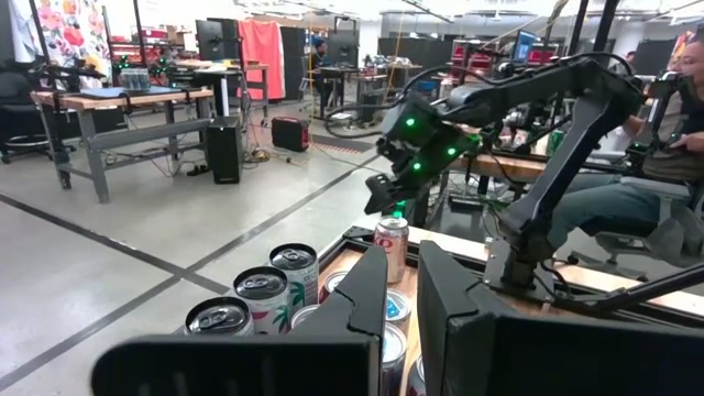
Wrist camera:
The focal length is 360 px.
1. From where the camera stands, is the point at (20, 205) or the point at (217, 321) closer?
It's the point at (217, 321).
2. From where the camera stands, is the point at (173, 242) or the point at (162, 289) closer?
It's the point at (162, 289).
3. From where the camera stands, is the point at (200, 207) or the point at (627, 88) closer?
It's the point at (627, 88).
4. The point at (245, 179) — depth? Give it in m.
That's 3.78m.
